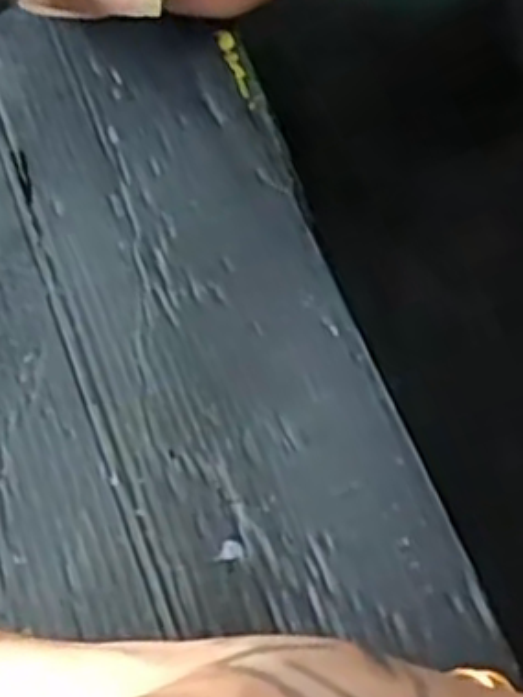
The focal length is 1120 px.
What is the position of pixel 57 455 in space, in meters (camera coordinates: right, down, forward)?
(-0.046, 0.024, 0.255)

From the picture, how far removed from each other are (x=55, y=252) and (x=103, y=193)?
2.0cm

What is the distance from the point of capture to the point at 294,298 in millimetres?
275

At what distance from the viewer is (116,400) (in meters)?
0.26

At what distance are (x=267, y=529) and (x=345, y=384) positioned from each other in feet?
0.13

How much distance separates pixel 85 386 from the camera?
0.26 meters

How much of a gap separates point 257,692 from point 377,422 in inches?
4.61

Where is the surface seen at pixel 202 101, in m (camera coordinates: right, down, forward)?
(-0.016, -0.066, 0.298)

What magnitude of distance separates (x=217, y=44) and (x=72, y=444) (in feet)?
0.40

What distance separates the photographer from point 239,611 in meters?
0.24

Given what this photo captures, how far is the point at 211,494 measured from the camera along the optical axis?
0.25 metres

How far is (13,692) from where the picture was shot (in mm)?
173

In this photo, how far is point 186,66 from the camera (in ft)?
0.99

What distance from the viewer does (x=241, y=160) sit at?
0.956 ft

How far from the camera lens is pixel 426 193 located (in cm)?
45.8

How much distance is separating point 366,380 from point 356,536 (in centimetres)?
3.7

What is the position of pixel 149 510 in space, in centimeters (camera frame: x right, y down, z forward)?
(-2.5, 3.6, 25.1)
